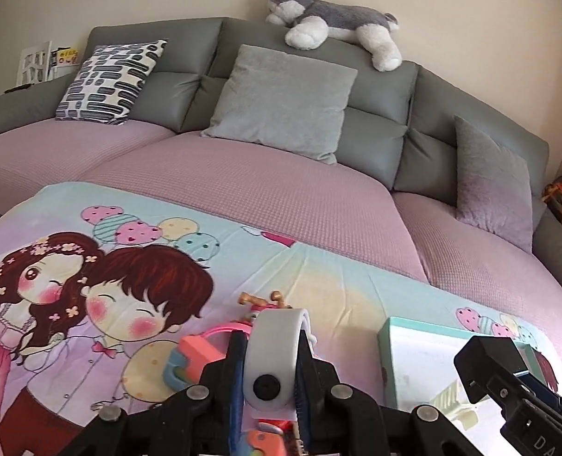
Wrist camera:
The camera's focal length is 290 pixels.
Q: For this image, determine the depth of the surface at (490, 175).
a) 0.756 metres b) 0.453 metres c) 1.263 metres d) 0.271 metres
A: a) 0.756 metres
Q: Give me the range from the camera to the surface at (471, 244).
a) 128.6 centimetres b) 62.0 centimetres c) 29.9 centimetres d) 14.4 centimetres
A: b) 62.0 centimetres
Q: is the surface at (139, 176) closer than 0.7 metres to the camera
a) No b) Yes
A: b) Yes
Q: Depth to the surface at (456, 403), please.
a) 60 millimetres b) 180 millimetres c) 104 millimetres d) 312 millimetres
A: b) 180 millimetres
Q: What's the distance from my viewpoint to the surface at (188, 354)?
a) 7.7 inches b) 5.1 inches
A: a) 7.7 inches
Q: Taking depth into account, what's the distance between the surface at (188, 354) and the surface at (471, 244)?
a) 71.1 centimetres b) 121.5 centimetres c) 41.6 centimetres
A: a) 71.1 centimetres
